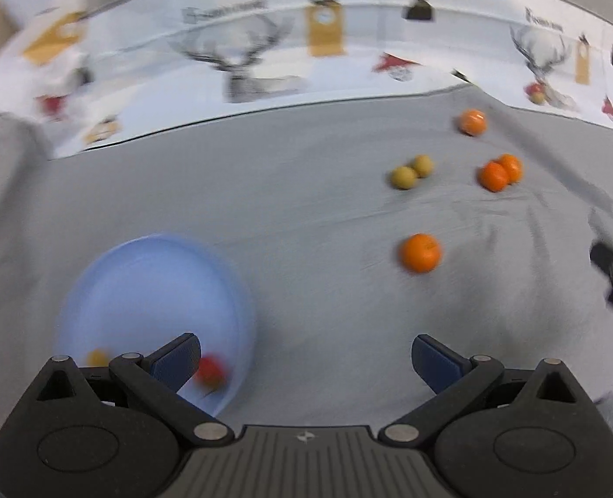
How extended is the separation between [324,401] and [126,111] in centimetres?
49.7

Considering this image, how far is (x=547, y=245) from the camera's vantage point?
1.019 ft

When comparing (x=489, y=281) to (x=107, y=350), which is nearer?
(x=107, y=350)

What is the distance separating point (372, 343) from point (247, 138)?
286mm

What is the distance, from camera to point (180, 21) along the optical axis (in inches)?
15.37

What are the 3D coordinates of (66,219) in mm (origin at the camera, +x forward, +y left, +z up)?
(334, 308, 40)

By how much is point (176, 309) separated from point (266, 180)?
0.171 m

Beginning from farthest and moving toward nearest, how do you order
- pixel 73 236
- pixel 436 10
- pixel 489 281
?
1. pixel 436 10
2. pixel 73 236
3. pixel 489 281

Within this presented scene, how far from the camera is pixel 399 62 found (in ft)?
1.484

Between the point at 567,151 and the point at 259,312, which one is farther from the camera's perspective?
the point at 567,151

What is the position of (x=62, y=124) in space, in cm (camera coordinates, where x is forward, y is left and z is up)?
(37.4, 38.0, 19.8)

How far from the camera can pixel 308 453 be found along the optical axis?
5.3 cm

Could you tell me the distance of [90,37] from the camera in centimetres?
35.7

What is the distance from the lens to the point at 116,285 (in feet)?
0.939

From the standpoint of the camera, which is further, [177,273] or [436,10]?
[436,10]

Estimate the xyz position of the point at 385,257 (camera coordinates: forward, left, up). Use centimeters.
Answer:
(31.0, -7.6, -0.8)

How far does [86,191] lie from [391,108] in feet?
1.414

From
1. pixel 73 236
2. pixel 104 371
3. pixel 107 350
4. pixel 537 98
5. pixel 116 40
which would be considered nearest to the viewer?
pixel 104 371

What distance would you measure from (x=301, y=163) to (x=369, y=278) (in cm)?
15.9

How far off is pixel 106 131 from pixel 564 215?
67.0 centimetres

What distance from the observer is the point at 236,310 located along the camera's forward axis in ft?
0.883

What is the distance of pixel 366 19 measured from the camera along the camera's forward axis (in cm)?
43.3

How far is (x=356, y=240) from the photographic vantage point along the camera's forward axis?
32.0cm
